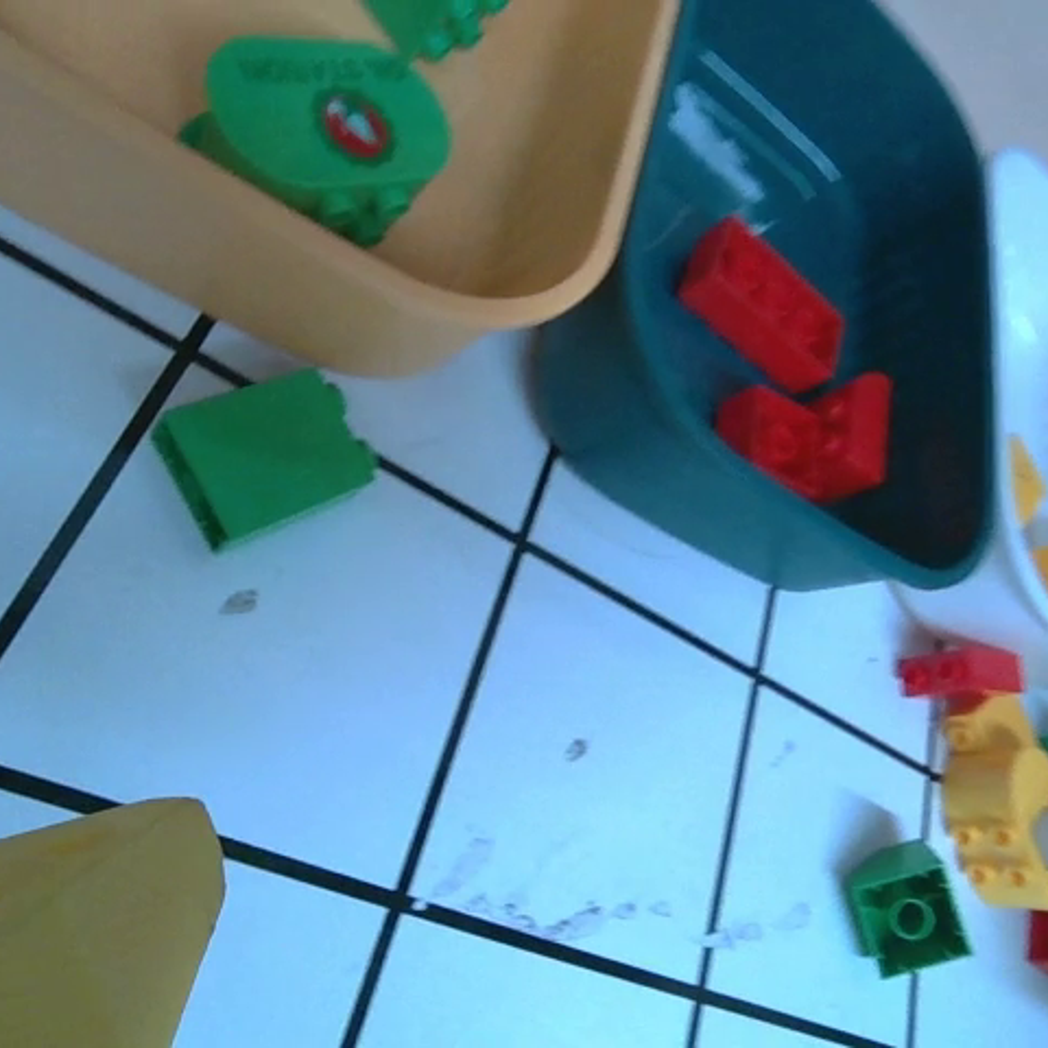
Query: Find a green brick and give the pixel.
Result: (265, 453)
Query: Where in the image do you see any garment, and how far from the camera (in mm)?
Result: Not visible
